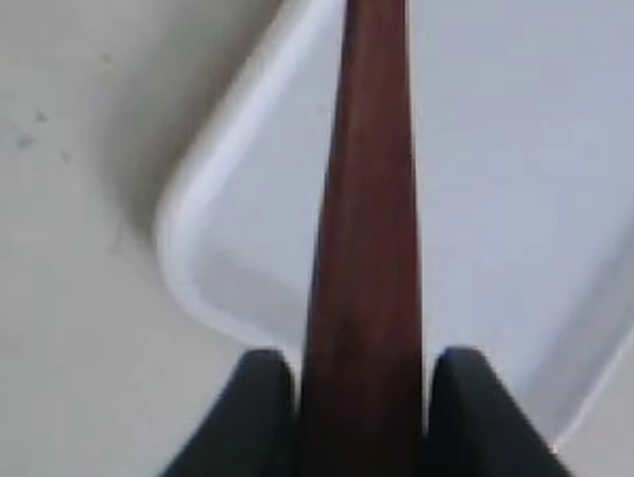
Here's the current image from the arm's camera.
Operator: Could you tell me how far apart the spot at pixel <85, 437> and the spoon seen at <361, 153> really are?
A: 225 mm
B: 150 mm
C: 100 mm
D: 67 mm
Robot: A
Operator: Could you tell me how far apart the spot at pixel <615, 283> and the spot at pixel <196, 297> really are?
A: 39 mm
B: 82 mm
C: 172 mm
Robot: C
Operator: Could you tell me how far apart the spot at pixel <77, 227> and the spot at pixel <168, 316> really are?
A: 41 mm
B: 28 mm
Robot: A
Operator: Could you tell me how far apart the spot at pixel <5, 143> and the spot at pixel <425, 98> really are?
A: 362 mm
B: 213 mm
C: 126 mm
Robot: C
